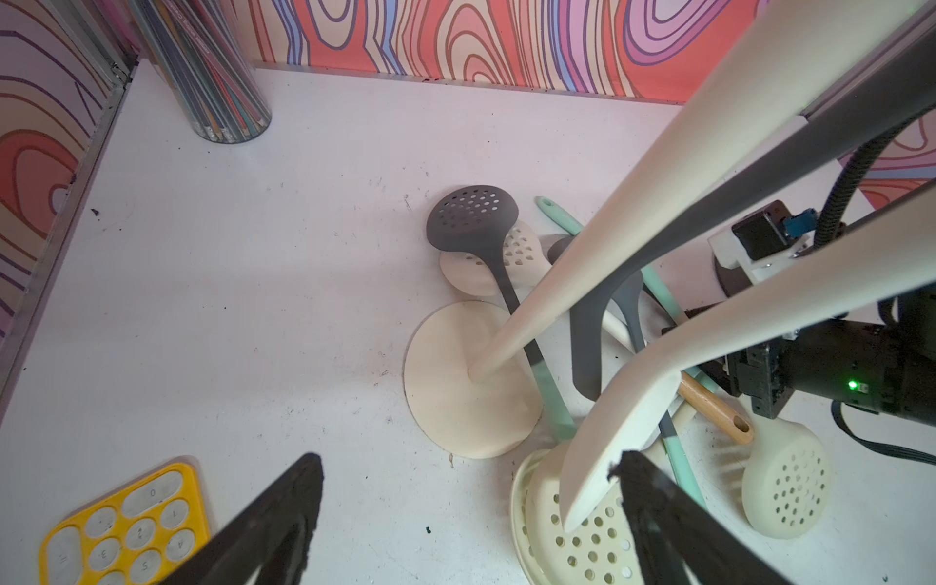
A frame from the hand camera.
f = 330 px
<question>if the hand moves 140 mm straight ahead, does it still fall short of the keypad at (127, 522)</question>
<answer>no</answer>
<question>how much further forward from the jaw tips to the grey skimmer at (471, 218)</question>
<answer>approx. 270 mm</answer>
<question>How far across, left or right, is the keypad at (127, 522) from the jaws?</question>
<answer>left 232 mm</answer>
<question>What side-to-side motion aligns the claw with the grey skimmer at (471, 218)?</question>
<answer>right 2 mm</answer>
